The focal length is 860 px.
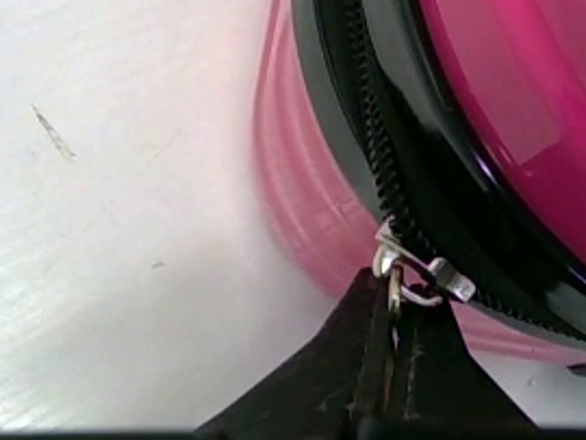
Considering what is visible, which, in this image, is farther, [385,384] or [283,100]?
[283,100]

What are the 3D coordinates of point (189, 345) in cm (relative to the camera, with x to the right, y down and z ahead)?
(-2.6, 3.2, 22.5)

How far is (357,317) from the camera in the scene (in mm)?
122

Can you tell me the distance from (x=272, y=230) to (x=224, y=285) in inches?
0.78

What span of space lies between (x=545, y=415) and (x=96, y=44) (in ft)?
0.543

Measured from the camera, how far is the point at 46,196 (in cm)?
22.5

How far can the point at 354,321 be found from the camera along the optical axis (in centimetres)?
12.0

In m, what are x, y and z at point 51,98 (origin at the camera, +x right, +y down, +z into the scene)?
(-0.062, -0.032, 0.230)

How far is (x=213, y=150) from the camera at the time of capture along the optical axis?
237 mm

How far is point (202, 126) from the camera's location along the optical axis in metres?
0.238

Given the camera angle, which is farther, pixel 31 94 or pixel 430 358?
pixel 31 94

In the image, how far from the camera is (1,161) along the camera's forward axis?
22.4 centimetres

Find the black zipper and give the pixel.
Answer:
(350, 3)

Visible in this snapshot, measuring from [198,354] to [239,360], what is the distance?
11mm

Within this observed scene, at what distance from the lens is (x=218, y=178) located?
236mm

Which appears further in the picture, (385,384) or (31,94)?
(31,94)

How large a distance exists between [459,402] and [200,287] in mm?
147

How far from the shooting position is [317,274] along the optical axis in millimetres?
234
